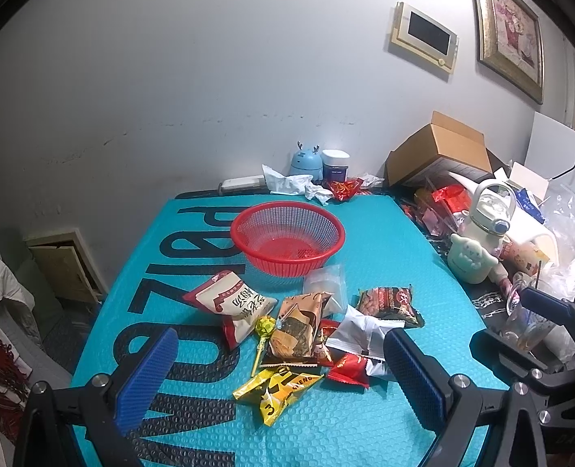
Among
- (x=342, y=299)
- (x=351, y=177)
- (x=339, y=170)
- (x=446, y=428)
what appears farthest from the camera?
(x=351, y=177)

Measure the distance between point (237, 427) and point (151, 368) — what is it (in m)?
0.183

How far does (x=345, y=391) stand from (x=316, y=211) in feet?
1.004

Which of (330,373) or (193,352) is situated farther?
(193,352)

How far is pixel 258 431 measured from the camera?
0.617ft

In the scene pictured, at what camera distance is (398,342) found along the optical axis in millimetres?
93

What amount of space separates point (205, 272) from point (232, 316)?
135 millimetres

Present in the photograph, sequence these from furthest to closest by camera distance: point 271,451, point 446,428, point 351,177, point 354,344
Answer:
point 351,177, point 354,344, point 271,451, point 446,428

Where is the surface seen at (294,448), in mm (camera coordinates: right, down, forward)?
(9, 206, 173)

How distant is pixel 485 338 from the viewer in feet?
0.305

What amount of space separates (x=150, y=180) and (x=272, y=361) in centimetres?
62.0

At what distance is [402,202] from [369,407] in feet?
1.736

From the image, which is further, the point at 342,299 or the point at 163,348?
the point at 342,299

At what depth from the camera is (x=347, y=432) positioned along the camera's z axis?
0.187 meters

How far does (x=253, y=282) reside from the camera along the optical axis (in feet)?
1.205

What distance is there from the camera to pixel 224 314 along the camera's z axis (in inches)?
10.40

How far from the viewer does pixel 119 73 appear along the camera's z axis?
448mm

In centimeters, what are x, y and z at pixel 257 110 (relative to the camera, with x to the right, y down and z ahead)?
(-7.4, -32.0, 58.4)

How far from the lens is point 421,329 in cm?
29.4

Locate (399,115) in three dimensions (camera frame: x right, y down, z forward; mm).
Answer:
(328, -352, 623)

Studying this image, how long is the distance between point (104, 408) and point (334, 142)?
70.8 cm

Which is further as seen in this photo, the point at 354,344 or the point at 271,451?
the point at 354,344

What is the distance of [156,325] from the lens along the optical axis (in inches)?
11.24
